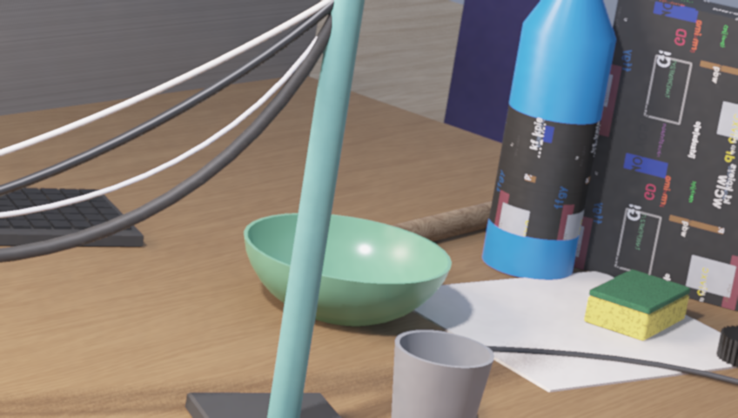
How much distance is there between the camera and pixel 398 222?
233.8 cm

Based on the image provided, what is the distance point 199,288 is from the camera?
205.4cm

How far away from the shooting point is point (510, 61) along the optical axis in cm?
507.1

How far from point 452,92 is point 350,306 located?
3.23 meters

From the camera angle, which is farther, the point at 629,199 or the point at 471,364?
the point at 629,199

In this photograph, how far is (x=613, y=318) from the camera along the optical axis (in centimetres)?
210.4

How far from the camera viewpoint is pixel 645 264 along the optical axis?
7.394ft

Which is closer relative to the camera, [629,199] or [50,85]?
[629,199]

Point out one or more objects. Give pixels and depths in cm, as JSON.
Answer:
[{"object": "sponge", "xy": [636, 305], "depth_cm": 209.1}]

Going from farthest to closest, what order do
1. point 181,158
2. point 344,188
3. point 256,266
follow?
point 344,188
point 256,266
point 181,158

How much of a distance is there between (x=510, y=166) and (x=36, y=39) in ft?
1.91

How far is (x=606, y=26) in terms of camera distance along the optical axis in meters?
2.17

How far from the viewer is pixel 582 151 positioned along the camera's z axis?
2196 millimetres

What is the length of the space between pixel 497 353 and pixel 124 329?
0.32 metres

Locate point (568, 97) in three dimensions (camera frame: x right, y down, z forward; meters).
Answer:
(0.185, -0.104, 2.170)

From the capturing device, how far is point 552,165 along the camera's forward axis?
2189mm

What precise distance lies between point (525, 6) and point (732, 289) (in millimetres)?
2848

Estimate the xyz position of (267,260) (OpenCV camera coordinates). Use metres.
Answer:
(-0.086, 0.044, 1.983)
